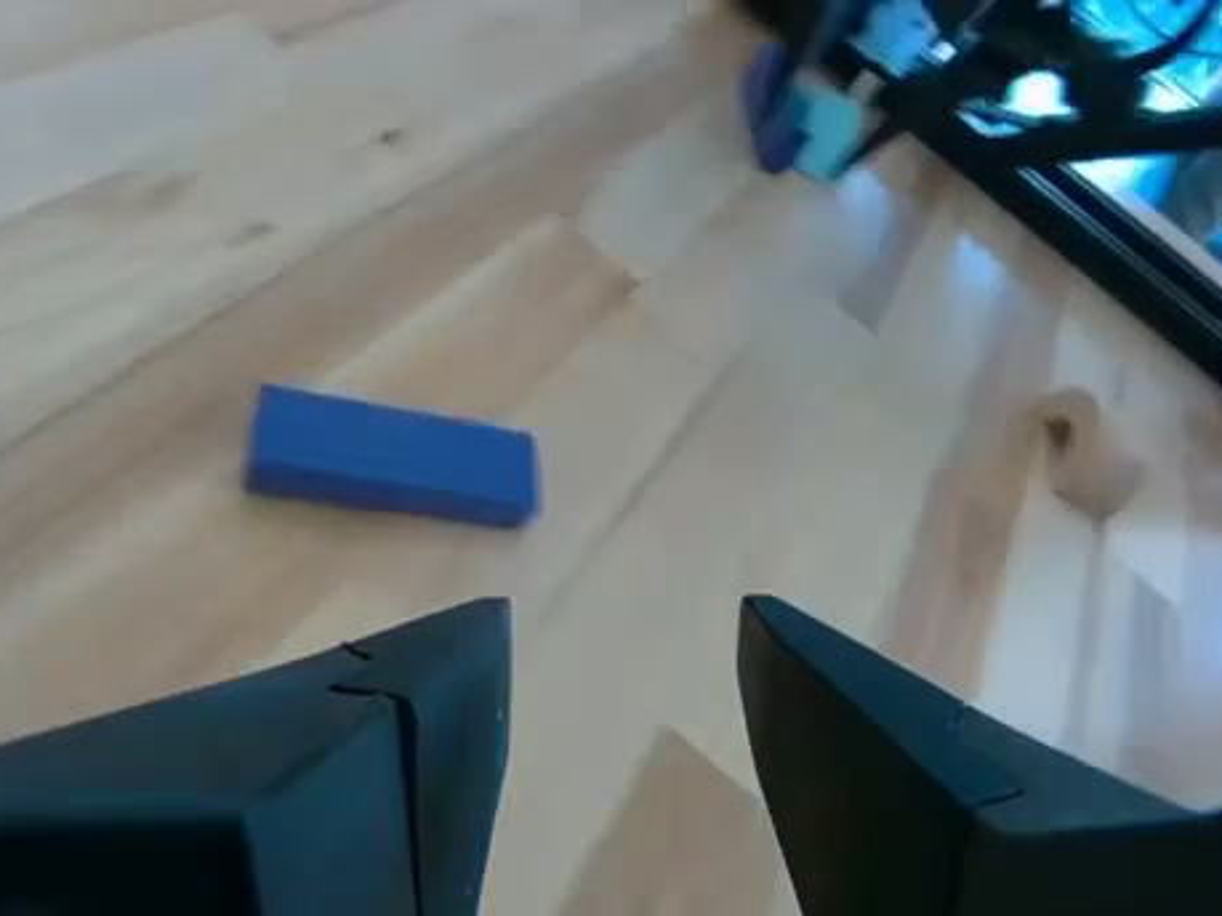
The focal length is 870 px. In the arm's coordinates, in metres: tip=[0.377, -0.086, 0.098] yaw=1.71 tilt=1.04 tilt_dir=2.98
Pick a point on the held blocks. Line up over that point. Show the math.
Held blocks: pixel (805, 121)
Where the gripper would land: (378, 831)
Offset right in the picture ≈ 0.155 m
Offset up in the picture ≈ 0.324 m
Picture right, in the arm's axes = (cos(yaw), sin(yaw)) = (cos(1.71), sin(1.71)) = (-0.139, 0.990)
Picture up, in the arm's axes = (-sin(yaw), cos(yaw)) = (-0.990, -0.139)
Move = offset right · picture right + offset up · picture up = 0.155 · (-0.139, 0.990) + 0.324 · (-0.990, -0.139) = (-0.342, 0.108) m
New position = tip + move = (0.377, -0.086) + (-0.342, 0.108) = (0.035, 0.022) m
Length of the move = √((-0.342)² + 0.108²) = 0.359 m
Already lined up (within 0.02 m)? 0.359 ≥ 0.02, so no
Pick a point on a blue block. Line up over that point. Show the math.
Blue block: pixel (392, 454)
Where the gripper would land: (378, 831)
Offset right in the picture ≈ -0.011 m
Offset up in the picture ≈ 0.087 m
Picture right, in the arm's axes = (cos(yaw), sin(yaw)) = (cos(1.71), sin(1.71)) = (-0.139, 0.990)
Picture up, in the arm's axes = (-sin(yaw), cos(yaw)) = (-0.990, -0.139)
Move = offset right · picture right + offset up · picture up = -0.011 · (-0.139, 0.990) + 0.087 · (-0.990, -0.139) = (-0.085, -0.023) m
New position = tip + move = (0.377, -0.086) + (-0.085, -0.023) = (0.292, -0.109) m
Length of the move = √((-0.085)² + (-0.023)²) = 0.088 m
Already lined up (within 0.02 m)? 0.088 ≥ 0.02, so no
